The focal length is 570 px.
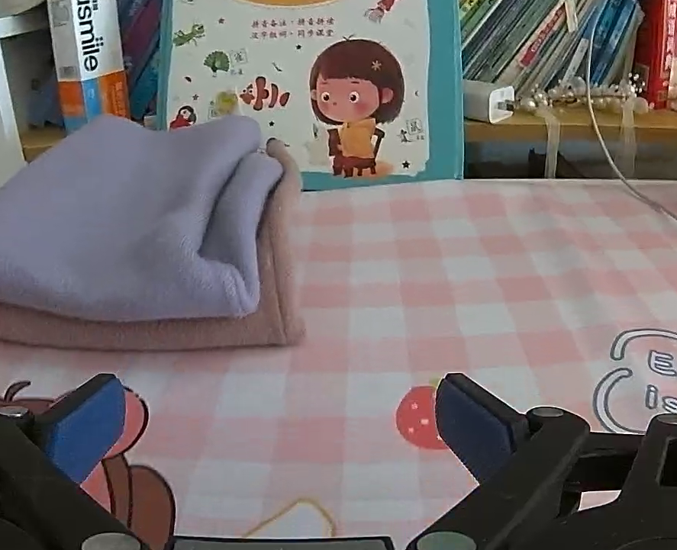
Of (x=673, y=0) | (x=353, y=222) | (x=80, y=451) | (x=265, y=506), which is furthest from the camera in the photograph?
(x=673, y=0)

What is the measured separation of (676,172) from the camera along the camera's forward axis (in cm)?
46.1

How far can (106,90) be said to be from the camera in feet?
1.546

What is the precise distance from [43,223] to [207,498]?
0.163 meters

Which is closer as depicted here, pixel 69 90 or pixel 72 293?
pixel 72 293

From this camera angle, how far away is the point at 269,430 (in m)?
0.210

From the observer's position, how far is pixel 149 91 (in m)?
0.511

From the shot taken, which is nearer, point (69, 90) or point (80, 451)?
point (80, 451)

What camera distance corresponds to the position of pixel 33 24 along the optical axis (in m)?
0.472

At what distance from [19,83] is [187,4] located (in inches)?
7.93

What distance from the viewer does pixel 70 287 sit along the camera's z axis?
22.5 cm

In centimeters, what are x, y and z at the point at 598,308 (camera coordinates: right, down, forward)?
(13.2, 1.8, 26.8)

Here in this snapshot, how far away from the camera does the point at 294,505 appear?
17.8 cm

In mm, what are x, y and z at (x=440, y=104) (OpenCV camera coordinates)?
(78, -125, 406)

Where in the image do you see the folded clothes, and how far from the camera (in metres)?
[122, 233], 0.267 metres

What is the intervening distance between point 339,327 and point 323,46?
0.245 m

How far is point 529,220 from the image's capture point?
36.3 centimetres

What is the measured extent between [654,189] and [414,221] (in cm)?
20.9
